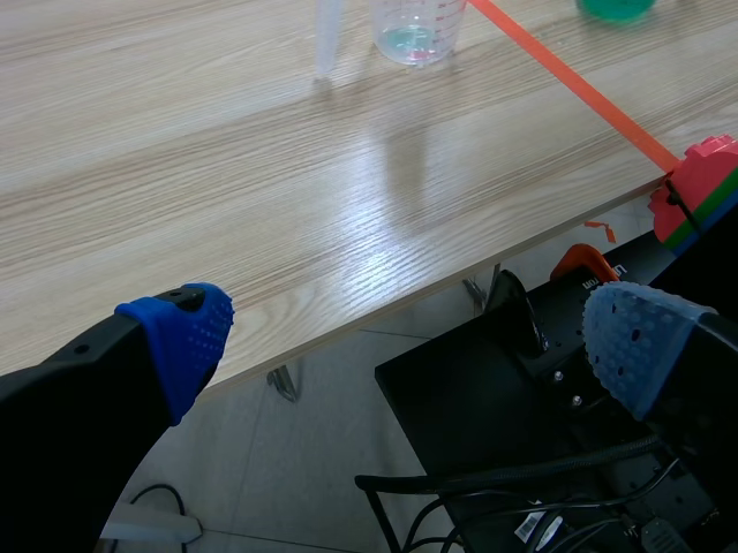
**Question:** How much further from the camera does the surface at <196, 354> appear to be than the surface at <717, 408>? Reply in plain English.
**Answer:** Roughly 0.8 inches.

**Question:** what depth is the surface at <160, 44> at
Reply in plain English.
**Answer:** About 16.2 inches.

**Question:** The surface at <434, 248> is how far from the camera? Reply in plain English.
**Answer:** I'd say 11.9 inches.

